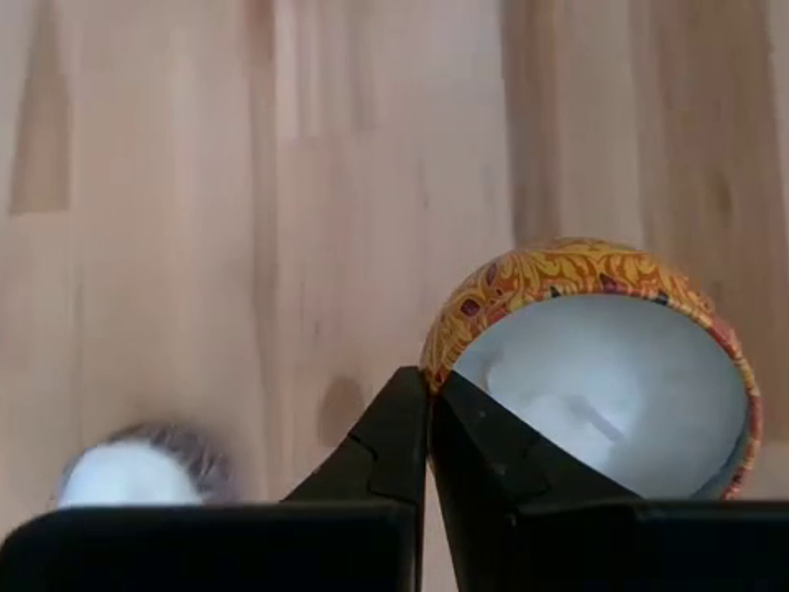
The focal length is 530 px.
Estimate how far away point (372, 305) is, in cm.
20.0
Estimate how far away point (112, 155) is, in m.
0.225
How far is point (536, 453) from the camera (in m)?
0.069
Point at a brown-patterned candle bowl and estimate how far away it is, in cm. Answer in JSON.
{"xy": [576, 328], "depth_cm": 10.8}
